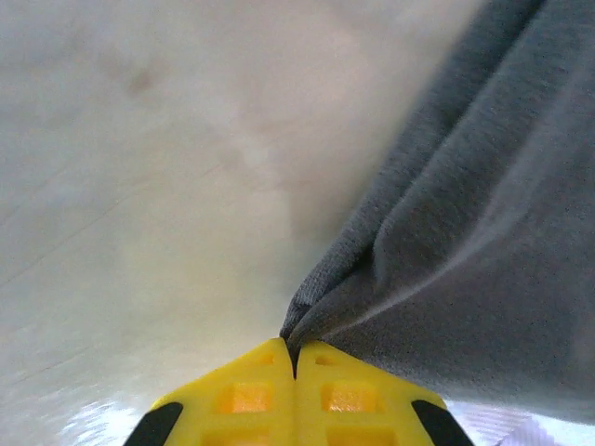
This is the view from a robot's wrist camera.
Prompt: is pixel <493, 66> more distant from the lens than pixel <446, 326>
Response: No.

Prompt: Need depth of pixel <359, 54> from the camera. Give it in cm. Roughly is fine. Spell it out.
Response: Seven centimetres.

Prompt: What's the additional depth of pixel <513, 274> compared with pixel <141, 365> in cm? Roughly is fine. Spell it out.
Response: Four centimetres.

Prompt: Could you tell me how far apart pixel <297, 310> and pixel <380, 321> really are in cm? Roughly is fine. Spell it out.
Response: Three centimetres.

Prompt: Depth reading at pixel <297, 310> in cm? Roughly is fine. Spell it out.
Response: Ten centimetres.

Prompt: Distance of pixel <513, 274> relative to pixel <493, 66> in cm? Roughly is fine. Spell it out.
Response: Eight centimetres.

